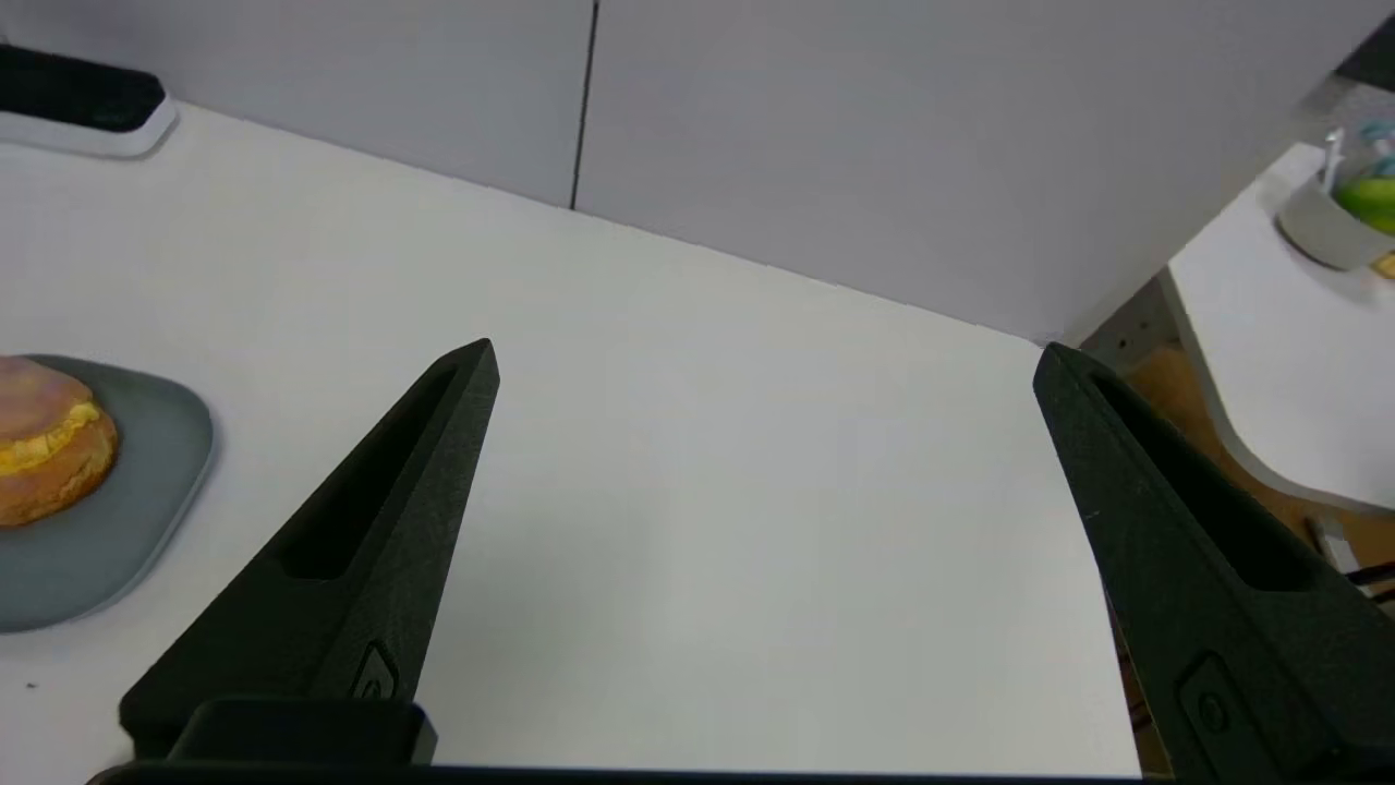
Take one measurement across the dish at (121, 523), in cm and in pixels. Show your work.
True size ≈ 12.7 cm
Opposite edges: (85, 614), (131, 370)
Size in the image = sqrt((131 - 85)^2 + (614 - 370)^2) = 248 px
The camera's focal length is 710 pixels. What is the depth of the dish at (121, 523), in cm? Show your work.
Depth = focal length * true size / size in the image = 710 * 12.7 / 248 = 36.4 cm
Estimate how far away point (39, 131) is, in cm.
45.3
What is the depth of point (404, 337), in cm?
44.9
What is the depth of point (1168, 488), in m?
0.084
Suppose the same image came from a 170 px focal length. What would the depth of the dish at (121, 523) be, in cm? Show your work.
Depth = focal length * true size / size in the image = 170 * 12.7 / 248 = 8.7 cm
